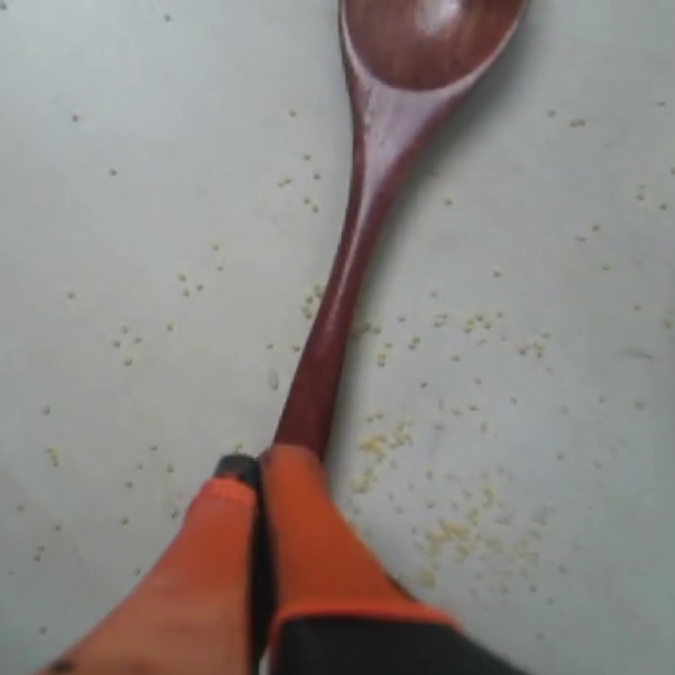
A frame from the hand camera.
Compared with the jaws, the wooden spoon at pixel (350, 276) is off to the right.
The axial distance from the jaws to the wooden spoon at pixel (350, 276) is 0.053 metres.
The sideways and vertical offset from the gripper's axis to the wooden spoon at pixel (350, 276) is 0.021 metres right and 0.026 metres up.
